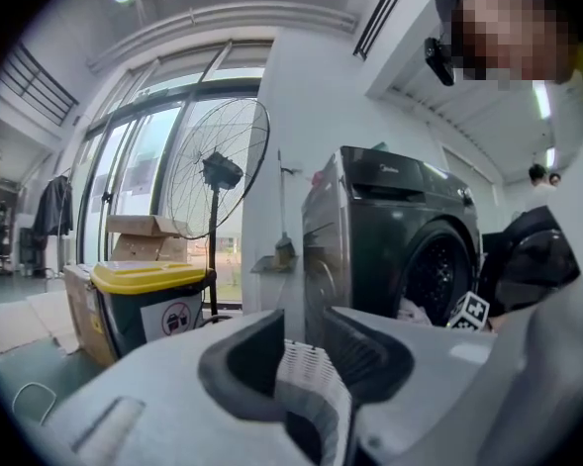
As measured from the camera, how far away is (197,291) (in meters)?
0.46

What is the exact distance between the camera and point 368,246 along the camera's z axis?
24.8 cm

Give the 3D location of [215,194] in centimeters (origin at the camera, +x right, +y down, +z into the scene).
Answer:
(-41.4, -21.1, 75.5)

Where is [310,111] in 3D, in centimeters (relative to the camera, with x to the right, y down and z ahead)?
(16.2, -112.8, 115.8)

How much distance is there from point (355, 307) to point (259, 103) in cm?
160.3

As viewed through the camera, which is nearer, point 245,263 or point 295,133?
point 245,263

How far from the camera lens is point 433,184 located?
27.8 cm

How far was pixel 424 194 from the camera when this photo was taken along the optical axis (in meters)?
0.27

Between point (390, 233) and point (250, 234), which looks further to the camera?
point (250, 234)

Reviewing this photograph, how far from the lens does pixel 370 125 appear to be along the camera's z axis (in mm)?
1251

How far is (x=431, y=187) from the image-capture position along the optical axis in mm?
275

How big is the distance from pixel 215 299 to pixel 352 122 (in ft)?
6.01

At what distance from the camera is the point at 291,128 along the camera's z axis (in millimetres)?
1113

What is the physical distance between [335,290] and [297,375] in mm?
226

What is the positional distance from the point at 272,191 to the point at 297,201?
0.19m

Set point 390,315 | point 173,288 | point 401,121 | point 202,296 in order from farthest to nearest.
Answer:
point 401,121 > point 202,296 > point 173,288 > point 390,315

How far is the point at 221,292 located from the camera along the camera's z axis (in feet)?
4.17

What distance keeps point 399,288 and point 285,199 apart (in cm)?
89.1

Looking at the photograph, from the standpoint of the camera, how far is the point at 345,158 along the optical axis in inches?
10.72

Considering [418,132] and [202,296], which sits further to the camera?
[418,132]

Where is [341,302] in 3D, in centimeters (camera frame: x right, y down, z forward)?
(9.9, 13.7, 26.8)

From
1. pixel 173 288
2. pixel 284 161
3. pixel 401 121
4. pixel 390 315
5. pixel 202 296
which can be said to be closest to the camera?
pixel 390 315

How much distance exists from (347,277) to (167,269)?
533mm
